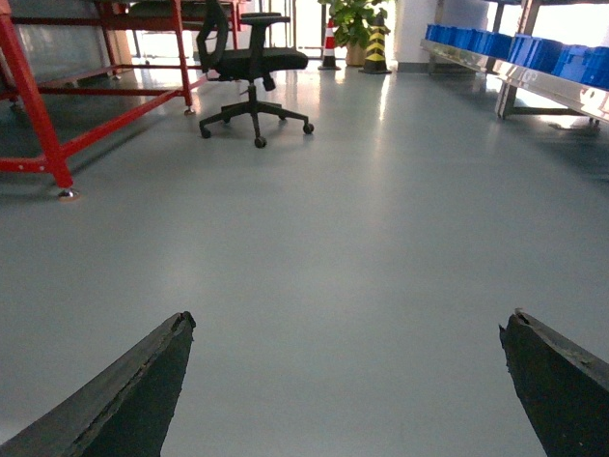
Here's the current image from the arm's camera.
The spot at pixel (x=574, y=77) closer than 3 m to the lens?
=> Yes
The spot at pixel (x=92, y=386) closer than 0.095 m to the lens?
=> Yes
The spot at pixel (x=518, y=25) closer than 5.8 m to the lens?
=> Yes
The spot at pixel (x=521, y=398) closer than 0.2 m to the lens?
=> Yes
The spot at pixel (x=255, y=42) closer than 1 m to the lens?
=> No
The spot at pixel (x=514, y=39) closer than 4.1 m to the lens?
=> Yes
